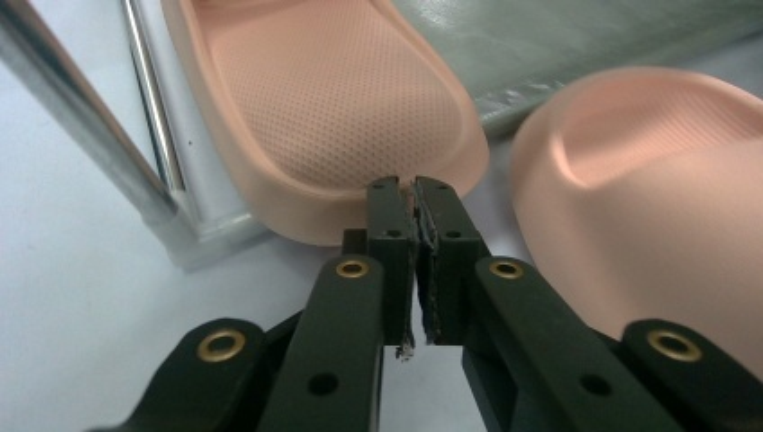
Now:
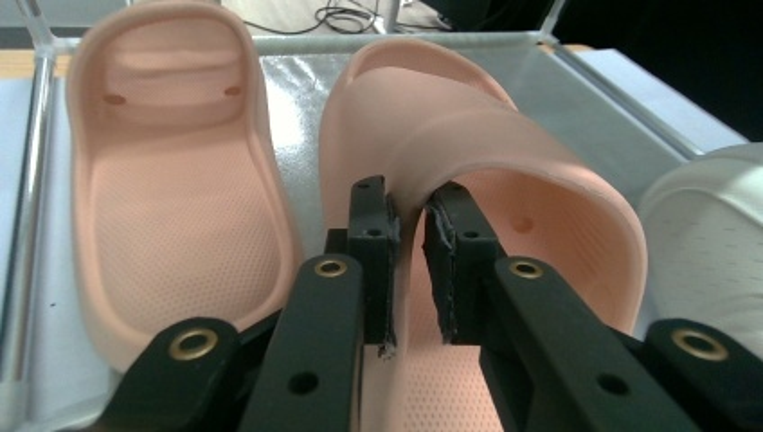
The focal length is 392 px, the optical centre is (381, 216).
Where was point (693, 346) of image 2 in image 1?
on the gripper
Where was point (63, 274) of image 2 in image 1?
[191, 118]
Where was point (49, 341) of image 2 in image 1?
[196, 168]
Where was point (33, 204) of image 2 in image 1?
[147, 67]
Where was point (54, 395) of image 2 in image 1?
[215, 205]
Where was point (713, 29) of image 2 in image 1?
out of view
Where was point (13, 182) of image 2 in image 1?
[124, 55]
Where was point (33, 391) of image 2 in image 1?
[196, 203]
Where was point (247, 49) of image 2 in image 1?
out of view
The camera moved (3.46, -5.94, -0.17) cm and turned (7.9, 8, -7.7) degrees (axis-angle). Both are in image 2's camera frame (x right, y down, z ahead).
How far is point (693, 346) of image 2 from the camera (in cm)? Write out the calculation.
Match in image 1: it moves with the camera, so can't triangulate
Depth ≈ 5.9 cm
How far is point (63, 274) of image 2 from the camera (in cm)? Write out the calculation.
Match in image 1: (191, 118)
Lens distortion: small
Without the rotation = (191, 118) rotated by (-7.9, -8, 7.7) degrees = (138, 139)
Shift in y = 139 - 274 = -135 px
Pixels from centre = 139 - 216 = -77 px
Depth = (focal length × move down - pixels from centre × move ahead) / shift = (392 × (-5.94) - (-77) × (-0.17)) / (-135) = (-2328.48 - 13.09) / (-135) = -2341.57 / (-135) = 17.3 cm
